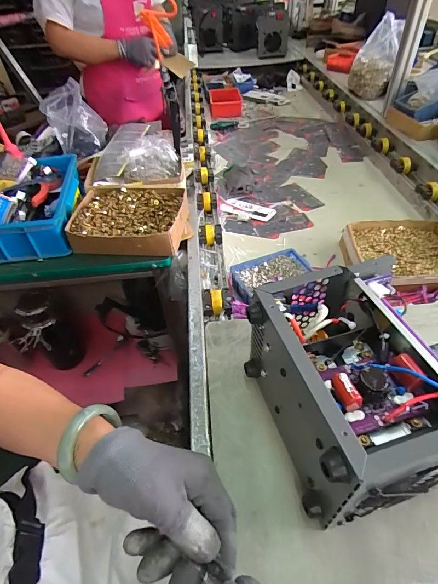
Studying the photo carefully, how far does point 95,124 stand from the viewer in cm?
92.1

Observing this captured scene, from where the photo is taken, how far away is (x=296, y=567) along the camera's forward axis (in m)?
0.319

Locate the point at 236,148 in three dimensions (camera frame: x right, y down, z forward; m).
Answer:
(0.063, -0.508, 1.207)

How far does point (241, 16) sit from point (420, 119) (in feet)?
5.591

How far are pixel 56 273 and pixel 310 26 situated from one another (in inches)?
94.90

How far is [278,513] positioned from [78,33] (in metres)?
1.462

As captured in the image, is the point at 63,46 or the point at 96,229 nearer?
the point at 96,229

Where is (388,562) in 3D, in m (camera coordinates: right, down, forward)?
(0.162, 0.258, 0.325)

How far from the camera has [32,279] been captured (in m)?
0.660

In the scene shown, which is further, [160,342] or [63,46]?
[63,46]

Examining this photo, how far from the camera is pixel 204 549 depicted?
0.251 m

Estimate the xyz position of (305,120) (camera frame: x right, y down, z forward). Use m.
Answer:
(0.353, -0.696, 1.384)

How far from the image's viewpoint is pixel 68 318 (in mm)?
953

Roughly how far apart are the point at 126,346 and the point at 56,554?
2.085 ft

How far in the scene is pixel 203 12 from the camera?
2267 mm

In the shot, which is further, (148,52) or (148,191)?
(148,52)

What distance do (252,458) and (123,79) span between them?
1.445m

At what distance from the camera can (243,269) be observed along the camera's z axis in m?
0.681

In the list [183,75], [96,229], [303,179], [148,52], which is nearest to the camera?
[96,229]

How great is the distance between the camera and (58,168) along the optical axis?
78.2 cm

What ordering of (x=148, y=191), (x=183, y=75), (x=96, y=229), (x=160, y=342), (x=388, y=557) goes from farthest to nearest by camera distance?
(x=183, y=75) > (x=160, y=342) > (x=148, y=191) > (x=96, y=229) > (x=388, y=557)

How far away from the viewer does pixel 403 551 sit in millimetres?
331

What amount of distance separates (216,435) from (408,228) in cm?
63.1
